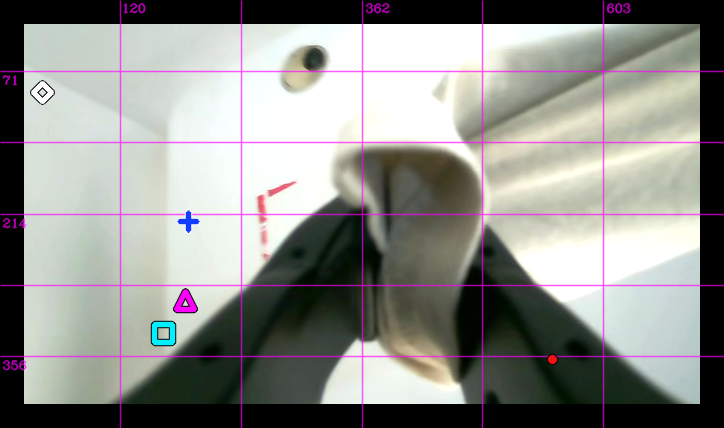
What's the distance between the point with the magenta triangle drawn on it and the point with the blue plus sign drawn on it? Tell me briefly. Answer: Around 100mm, point to point.
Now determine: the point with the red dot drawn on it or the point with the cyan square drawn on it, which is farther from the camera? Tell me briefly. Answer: My answer is the point with the cyan square drawn on it.
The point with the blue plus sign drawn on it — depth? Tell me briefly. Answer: 562mm or so.
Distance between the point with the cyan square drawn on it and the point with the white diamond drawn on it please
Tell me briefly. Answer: Roughly 361mm in a straight line.
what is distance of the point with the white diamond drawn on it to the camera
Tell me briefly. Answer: About 602mm from the camera.
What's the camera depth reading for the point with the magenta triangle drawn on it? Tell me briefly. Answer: 524mm from the camera.
